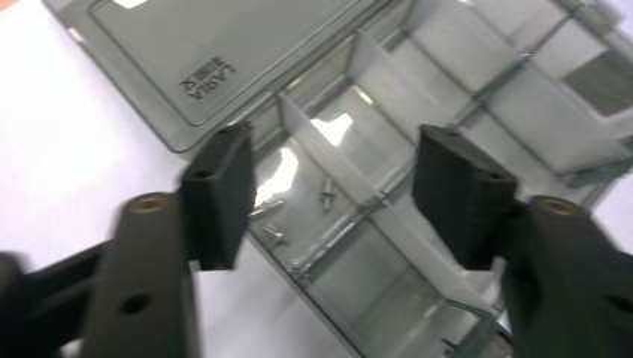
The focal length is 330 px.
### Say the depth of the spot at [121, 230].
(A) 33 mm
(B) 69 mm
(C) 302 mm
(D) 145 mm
B

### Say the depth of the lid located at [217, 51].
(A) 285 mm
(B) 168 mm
B

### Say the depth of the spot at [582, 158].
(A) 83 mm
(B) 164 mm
B

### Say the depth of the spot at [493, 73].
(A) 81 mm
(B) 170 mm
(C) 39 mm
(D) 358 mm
B

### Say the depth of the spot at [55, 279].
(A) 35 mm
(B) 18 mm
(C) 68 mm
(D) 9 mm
C

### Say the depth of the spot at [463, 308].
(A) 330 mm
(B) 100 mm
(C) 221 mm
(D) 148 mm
D

